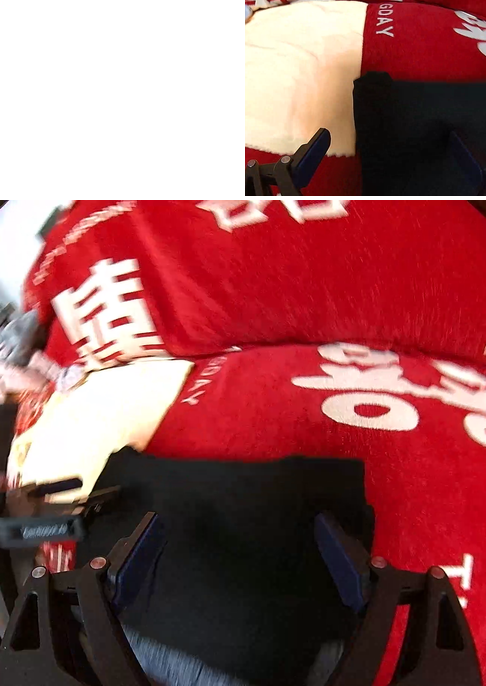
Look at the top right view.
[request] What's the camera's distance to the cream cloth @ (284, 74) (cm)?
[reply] roughly 22.3 cm
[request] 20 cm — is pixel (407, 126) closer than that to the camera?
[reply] yes
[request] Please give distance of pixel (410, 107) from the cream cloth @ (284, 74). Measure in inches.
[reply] roughly 8.6 in
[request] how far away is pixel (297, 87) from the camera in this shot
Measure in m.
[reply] roughly 0.213 m
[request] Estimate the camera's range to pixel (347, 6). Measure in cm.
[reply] roughly 28.6 cm
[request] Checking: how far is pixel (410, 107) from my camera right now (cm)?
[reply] roughly 12.2 cm
